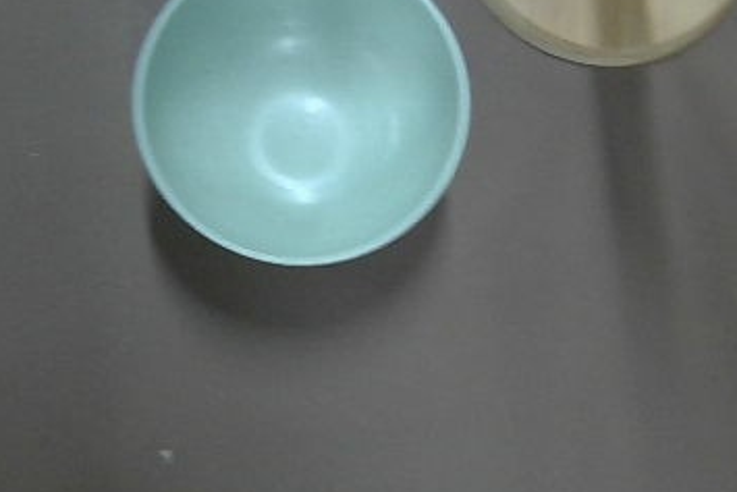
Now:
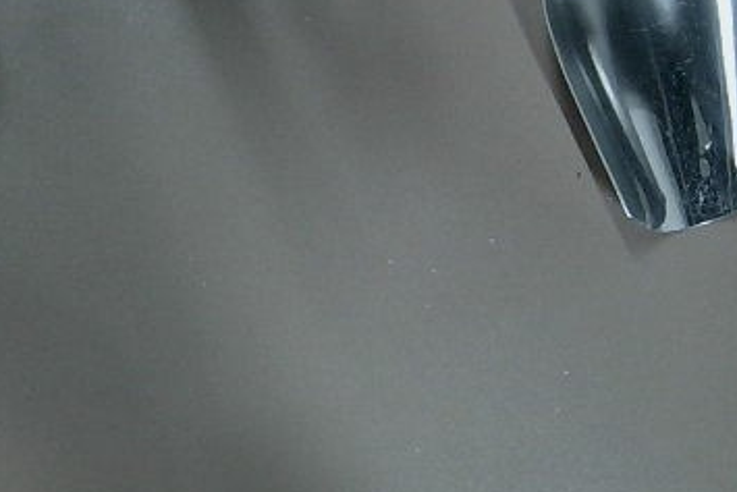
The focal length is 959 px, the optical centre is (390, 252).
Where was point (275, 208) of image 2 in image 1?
[643, 454]
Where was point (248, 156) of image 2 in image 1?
[633, 402]
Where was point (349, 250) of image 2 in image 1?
out of view
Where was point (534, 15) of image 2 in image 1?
out of view
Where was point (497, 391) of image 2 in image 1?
out of view
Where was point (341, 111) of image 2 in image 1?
[721, 387]
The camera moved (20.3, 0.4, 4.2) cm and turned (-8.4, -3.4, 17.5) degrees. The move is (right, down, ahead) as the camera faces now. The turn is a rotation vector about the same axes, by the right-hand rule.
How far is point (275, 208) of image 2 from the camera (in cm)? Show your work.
Match in image 1: (643, 454)
Lens distortion: small
Corrected for the turn = (643, 454) rotated by (8.4, 3.4, -17.5) degrees = (729, 221)
Parallax in x = 729 - 275 = 454 px
Pixels from centre = 729 - 390 = 339 px
Depth = (focal length × move right - pixels from centre × move ahead) / parallax = (959 × 20.3 - 339 × 4.2) / 454 = (19467.7 - 1423.8) / 454 = 18043.9 / 454 = 39.7 cm
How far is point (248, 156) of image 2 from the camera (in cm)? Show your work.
Match in image 1: (633, 402)
Lens distortion: small
Corrected for the turn = (633, 402) rotated by (8.4, 3.4, -17.5) degrees = (705, 174)
Parallax in x = 705 - 248 = 457 px
Pixels from centre = 705 - 390 = 315 px
Depth = (focal length × move right - pixels from centre × move ahead) / parallax = (959 × 20.3 - 315 × 4.2) / 457 = (19467.7 - 1323) / 457 = 18144.7 / 457 = 39.7 cm
